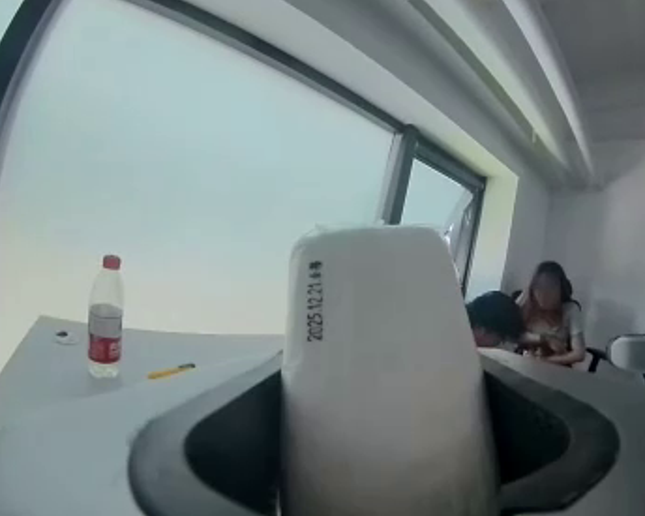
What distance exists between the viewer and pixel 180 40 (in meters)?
0.857

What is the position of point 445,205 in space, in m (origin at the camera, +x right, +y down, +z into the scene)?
(0.907, -0.382, 1.940)

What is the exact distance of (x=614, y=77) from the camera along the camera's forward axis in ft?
5.154

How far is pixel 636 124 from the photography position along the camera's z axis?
1449mm

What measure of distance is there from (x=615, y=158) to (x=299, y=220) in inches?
113.88

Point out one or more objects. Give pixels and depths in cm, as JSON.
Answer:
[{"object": "packet", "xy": [389, 402], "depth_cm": 8.4}]

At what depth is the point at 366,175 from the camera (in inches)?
56.45

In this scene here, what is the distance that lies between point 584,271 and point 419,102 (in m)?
2.238

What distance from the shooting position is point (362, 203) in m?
1.455

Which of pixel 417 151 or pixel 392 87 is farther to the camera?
pixel 417 151

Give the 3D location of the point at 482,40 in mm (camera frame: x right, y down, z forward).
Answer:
(603, -856, 796)

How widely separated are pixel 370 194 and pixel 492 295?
31.50 inches

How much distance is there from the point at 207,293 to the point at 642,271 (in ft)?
10.108

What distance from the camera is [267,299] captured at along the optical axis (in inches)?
50.06

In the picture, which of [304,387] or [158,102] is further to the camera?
[158,102]

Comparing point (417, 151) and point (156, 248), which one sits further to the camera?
point (417, 151)

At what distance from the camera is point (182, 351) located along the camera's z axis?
2.218 ft

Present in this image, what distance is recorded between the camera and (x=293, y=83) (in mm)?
1125
